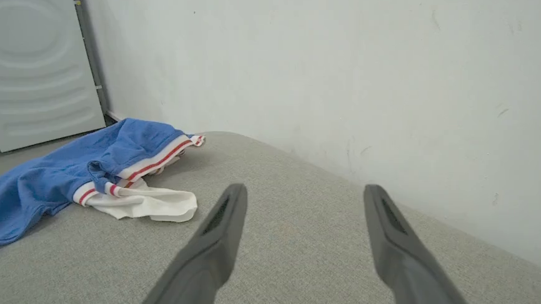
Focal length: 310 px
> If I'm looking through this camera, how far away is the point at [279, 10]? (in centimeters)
60.2 centimeters from the camera.
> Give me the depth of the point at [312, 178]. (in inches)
It's 17.9 inches away.
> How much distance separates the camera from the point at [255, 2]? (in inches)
I'd say 25.4 inches.
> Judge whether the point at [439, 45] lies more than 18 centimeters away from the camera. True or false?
True.
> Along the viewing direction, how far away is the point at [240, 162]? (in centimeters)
About 49.4 centimeters from the camera.
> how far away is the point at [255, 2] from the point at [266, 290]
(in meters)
Close to 0.575 meters.
